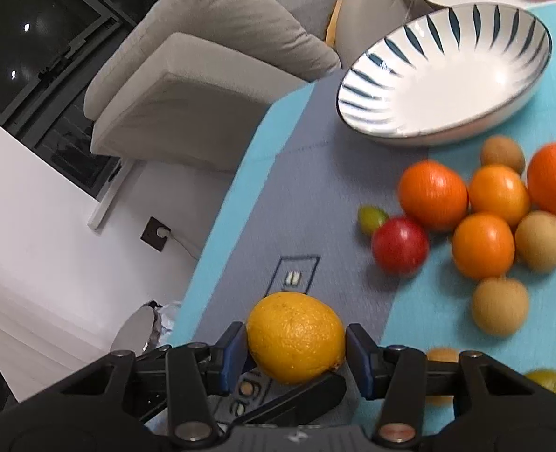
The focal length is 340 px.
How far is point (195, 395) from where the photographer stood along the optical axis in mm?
67

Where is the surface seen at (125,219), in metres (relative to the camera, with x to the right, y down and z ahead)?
(-0.467, -0.026, 0.992)

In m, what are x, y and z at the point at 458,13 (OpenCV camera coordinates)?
(0.158, -0.196, 0.238)

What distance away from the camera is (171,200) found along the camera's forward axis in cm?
111.0

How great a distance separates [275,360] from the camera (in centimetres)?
12.8

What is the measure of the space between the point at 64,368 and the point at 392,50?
99.0 cm

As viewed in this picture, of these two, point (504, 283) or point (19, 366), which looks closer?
point (504, 283)

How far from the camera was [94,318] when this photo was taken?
0.880 metres

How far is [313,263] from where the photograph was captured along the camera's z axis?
0.233 m

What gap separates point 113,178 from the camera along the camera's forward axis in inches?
38.11

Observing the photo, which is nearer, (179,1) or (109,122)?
(179,1)

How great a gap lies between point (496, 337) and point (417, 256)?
5.7cm

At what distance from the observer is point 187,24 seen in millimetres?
462

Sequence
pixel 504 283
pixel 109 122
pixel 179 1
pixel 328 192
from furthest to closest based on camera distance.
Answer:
pixel 109 122, pixel 179 1, pixel 328 192, pixel 504 283

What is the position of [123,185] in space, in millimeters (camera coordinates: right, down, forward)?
(-478, -130, 996)

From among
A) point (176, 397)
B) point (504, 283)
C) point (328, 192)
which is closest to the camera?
point (176, 397)

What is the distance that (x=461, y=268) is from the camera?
143 mm

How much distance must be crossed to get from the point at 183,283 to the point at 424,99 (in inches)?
39.63

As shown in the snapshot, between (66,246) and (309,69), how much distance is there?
78.1 centimetres

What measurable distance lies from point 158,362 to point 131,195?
1024 millimetres

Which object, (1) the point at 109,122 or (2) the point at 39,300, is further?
(2) the point at 39,300

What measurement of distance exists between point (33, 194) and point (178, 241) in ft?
1.652

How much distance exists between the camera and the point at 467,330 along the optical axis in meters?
0.139
